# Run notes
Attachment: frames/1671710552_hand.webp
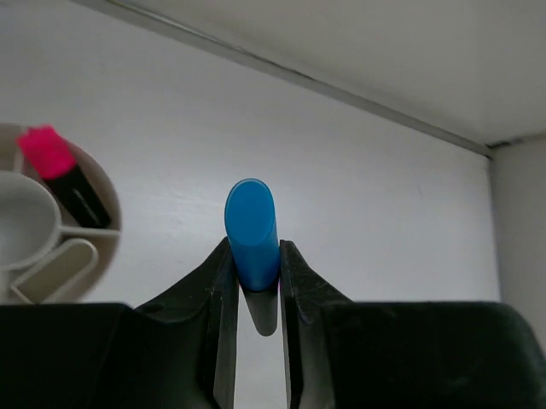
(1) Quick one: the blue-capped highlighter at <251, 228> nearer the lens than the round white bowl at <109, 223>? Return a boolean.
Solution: true
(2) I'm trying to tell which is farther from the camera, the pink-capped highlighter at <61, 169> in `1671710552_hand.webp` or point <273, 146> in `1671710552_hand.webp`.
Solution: point <273, 146> in `1671710552_hand.webp`
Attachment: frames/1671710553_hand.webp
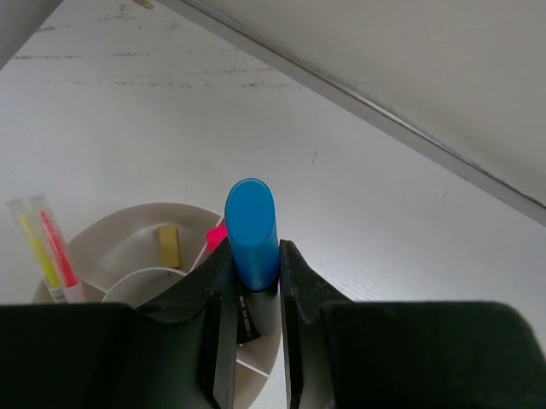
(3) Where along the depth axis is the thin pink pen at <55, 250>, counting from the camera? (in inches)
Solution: 7.1
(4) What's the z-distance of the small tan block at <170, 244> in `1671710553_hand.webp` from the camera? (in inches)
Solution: 10.0
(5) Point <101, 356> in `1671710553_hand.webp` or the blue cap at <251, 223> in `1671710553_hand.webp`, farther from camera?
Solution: blue cap at <251, 223> in `1671710553_hand.webp`
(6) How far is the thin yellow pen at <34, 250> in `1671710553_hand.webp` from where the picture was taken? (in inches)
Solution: 7.1
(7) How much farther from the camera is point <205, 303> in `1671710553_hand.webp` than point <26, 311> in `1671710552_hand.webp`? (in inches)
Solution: 1.8
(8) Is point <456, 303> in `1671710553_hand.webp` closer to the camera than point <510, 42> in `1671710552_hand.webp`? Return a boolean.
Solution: true
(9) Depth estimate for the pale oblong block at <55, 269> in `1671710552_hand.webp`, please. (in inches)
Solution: 10.4
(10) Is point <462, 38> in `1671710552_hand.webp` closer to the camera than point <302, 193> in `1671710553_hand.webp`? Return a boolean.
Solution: false
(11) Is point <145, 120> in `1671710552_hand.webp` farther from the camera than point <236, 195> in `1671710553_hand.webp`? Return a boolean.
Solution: true
